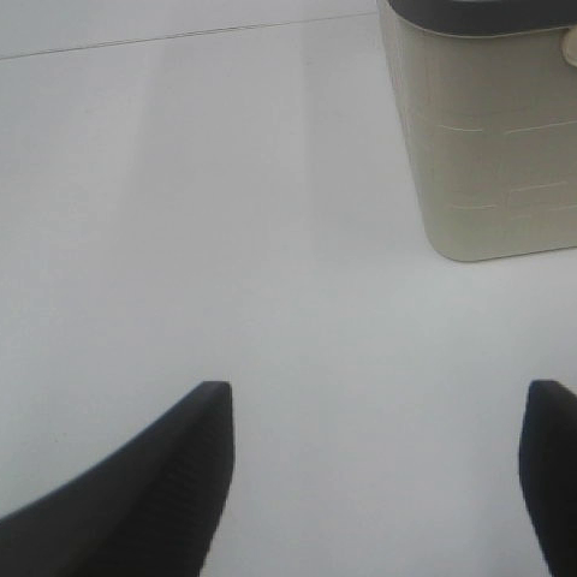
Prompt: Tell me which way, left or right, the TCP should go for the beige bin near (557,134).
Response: Looks like right.

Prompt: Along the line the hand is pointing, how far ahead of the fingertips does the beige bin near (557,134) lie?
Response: 9.5 inches in the pointing direction.

